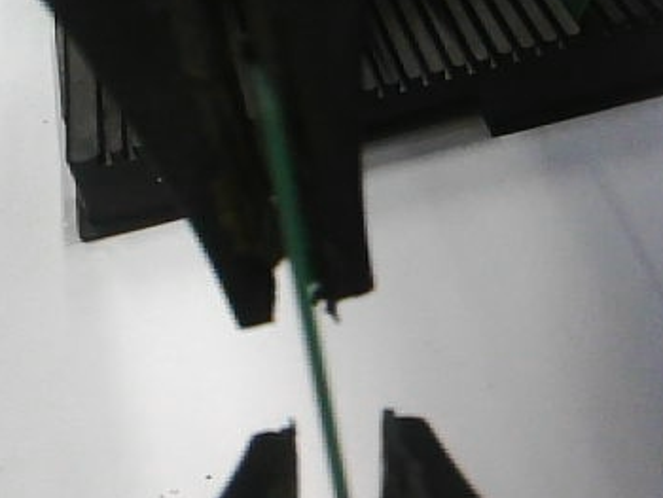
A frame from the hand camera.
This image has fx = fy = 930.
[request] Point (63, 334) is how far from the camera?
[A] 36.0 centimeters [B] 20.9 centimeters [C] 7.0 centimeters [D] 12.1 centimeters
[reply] [A]
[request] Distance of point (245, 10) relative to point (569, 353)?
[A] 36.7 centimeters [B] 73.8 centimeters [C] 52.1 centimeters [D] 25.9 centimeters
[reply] [D]
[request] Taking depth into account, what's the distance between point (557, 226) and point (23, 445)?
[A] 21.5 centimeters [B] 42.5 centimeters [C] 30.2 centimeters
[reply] [A]
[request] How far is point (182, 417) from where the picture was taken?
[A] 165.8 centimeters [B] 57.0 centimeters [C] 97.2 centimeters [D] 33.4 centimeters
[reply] [D]
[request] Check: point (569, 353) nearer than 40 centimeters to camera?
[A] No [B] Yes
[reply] [B]
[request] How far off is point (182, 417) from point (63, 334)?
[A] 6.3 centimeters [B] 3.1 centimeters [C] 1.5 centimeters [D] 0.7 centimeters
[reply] [A]
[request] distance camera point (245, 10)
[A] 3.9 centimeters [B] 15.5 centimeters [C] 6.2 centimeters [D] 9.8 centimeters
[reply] [D]
